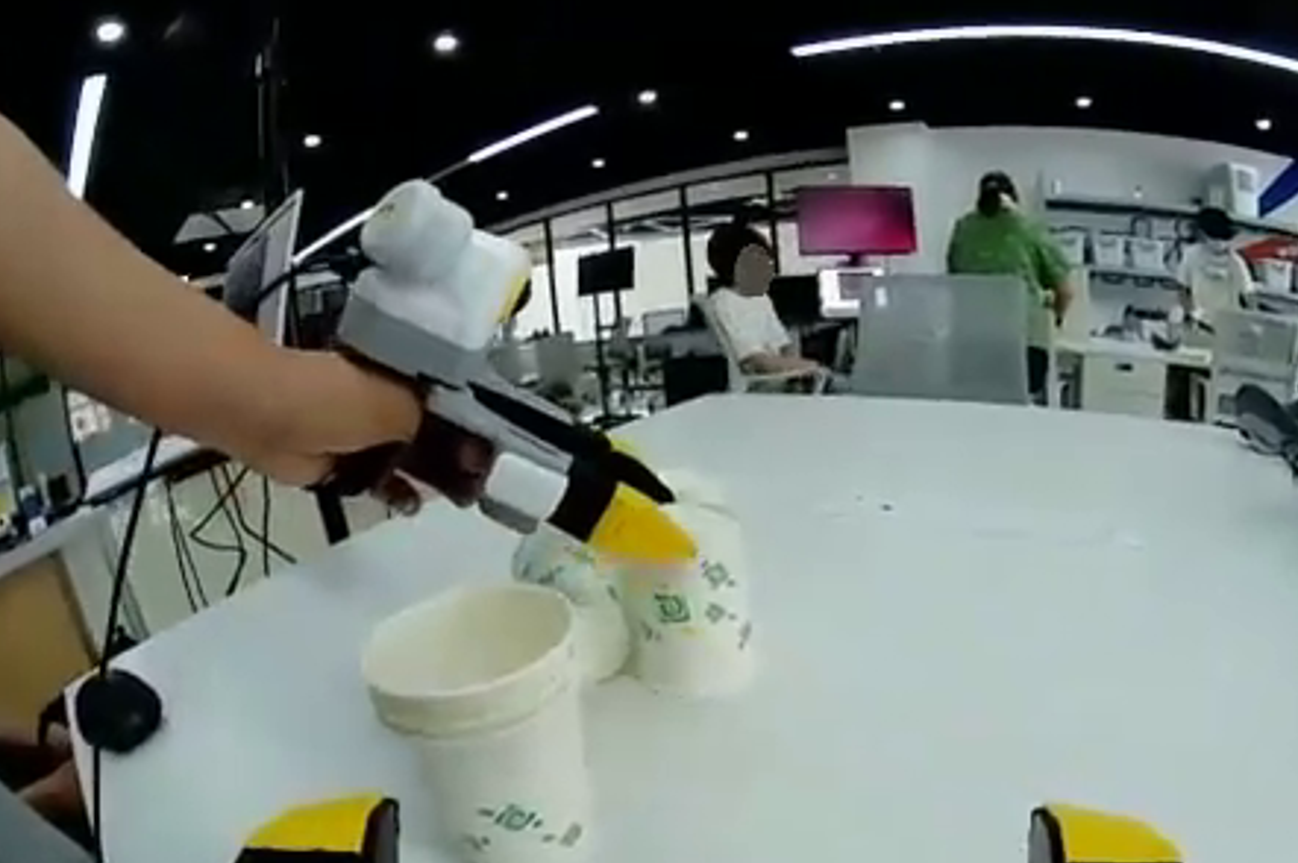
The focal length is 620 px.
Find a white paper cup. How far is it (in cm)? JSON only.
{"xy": [688, 609], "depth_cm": 29.2}
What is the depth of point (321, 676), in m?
0.34
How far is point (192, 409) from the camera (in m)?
0.17
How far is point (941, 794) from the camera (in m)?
0.22
